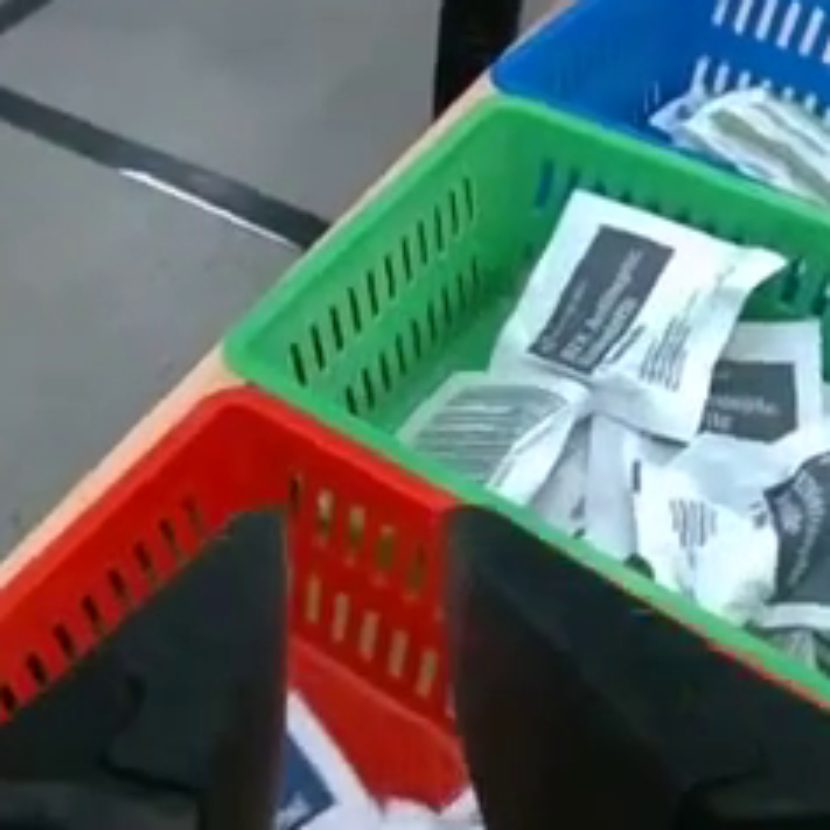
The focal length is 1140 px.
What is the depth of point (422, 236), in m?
0.273
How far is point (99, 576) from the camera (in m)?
0.205
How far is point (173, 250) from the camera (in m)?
1.683
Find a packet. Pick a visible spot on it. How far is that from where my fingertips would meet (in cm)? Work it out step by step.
Where the fingertips would meet: pixel (372, 566), depth ≈ 11.0 cm
Packet: pixel (635, 288), depth ≈ 26.4 cm
Ahead = object depth - fingertip depth = 26.4 - 11.0 = 15.4 cm
Right of the fingertips ≈ 7.6 cm
Down from the fingertips ≈ -3.7 cm
Distance = √(ahead² + right² + down²) = √(15.4² + 7.6² + (-3.7)²) = 17.6 cm
